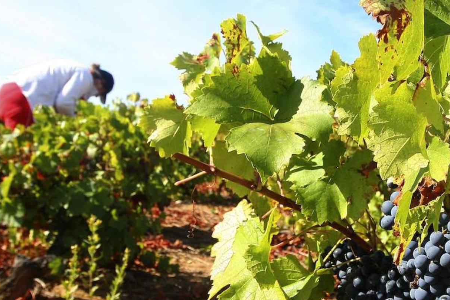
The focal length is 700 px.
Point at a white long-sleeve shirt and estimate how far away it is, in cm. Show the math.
Position in the image: (56, 85)
Opposite edges: (7, 80), (96, 89)
Size in pixels = √((96 - 7)² + (89 - 80)²) = 89 px
Actual size ≈ 54.5 cm
Distance = focal length · actual size / size in pixels = 700 · 54.5 / 89 = 428.7 cm
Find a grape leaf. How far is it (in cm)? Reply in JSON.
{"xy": [249, 281], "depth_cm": 67.4}
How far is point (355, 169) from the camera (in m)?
0.702
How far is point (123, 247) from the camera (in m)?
2.264
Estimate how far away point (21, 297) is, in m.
1.839
